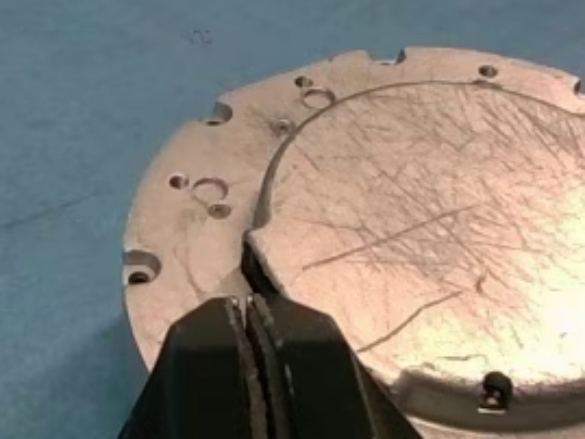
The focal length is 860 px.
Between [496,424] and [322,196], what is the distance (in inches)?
1.47

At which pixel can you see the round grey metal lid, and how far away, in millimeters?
(473,253), 117 millimeters

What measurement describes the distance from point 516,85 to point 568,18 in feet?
0.50

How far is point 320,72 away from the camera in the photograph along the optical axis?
0.15 m

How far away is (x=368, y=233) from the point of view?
0.385ft

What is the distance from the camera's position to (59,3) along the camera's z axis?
0.25m

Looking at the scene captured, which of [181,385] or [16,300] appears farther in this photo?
[16,300]

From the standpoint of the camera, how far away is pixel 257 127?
0.457ft

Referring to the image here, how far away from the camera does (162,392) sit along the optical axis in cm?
7.6

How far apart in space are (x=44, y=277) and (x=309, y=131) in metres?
0.06

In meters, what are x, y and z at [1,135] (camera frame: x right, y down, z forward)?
(-0.068, -0.020, 0.195)

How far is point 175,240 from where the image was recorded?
0.397 ft

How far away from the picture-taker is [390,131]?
0.434 feet

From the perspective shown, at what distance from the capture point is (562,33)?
0.911 feet

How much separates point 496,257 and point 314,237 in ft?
0.08

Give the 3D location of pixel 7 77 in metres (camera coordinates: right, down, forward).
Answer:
(-0.073, -0.037, 0.214)

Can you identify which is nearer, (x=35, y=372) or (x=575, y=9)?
(x=35, y=372)

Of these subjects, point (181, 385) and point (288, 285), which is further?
point (288, 285)
